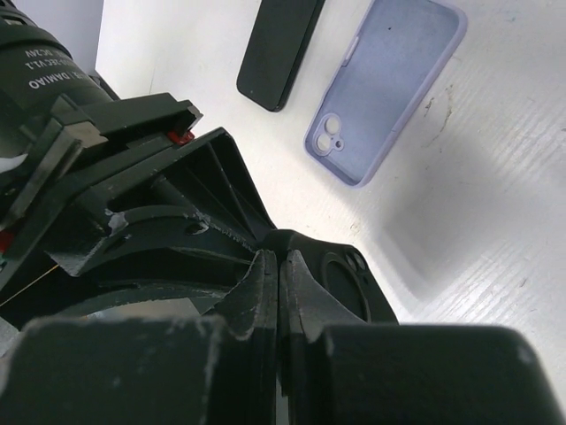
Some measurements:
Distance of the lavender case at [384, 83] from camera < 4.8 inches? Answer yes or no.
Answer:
no
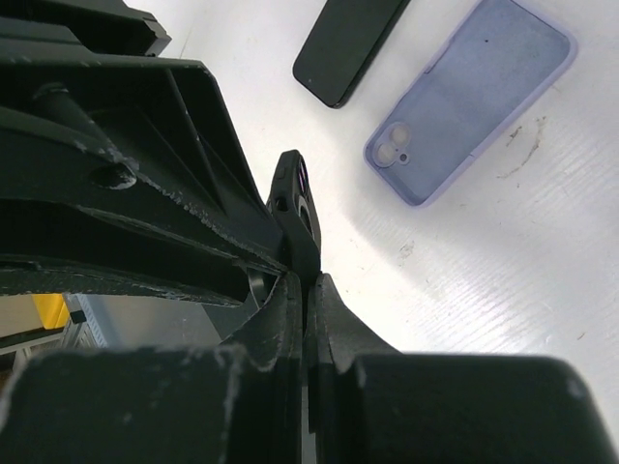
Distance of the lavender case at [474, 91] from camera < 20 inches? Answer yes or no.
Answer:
yes
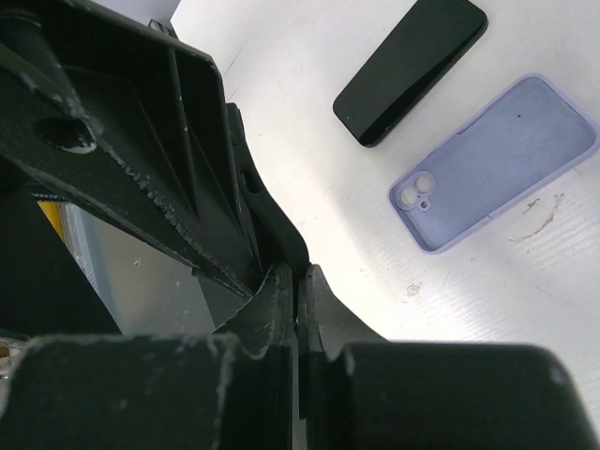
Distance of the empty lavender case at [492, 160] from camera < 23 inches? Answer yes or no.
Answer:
yes
